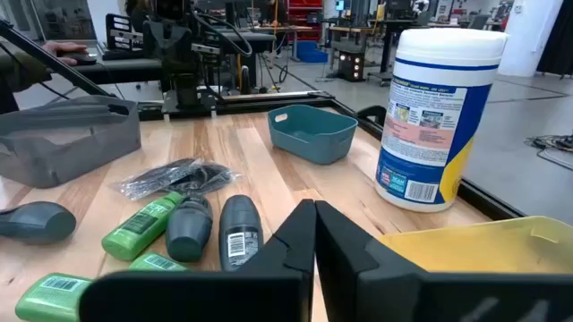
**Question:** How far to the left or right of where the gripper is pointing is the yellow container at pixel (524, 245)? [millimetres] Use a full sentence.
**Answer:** Centering the tool tip on the yellow container at pixel (524, 245) calls for a sideways translation of 207mm to the right.

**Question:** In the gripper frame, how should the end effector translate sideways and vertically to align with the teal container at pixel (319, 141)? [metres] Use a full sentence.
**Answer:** The alignment correction needed for the teal container at pixel (319, 141) in the gripper frame is 0.041m to the right and 0.075m down.

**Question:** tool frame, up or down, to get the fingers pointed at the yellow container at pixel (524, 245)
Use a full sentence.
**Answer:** For pointing at the yellow container at pixel (524, 245), the required vertical shift in the gripper's frame is down.

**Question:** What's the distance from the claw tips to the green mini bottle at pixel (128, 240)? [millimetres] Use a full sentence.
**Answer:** From the end effector fingertips to the green mini bottle at pixel (128, 240) it is 253mm.

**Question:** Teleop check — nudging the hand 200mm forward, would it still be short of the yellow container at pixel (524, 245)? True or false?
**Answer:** False.

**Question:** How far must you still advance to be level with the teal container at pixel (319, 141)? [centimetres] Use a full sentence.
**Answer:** In the pointing direction, the distance still to close between the jaws and the teal container at pixel (319, 141) is 35.0cm.

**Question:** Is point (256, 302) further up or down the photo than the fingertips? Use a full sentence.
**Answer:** In the photo, point (256, 302) appears further down.

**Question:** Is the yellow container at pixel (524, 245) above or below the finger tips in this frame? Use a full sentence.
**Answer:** In the frame, the yellow container at pixel (524, 245) is below the finger tips.

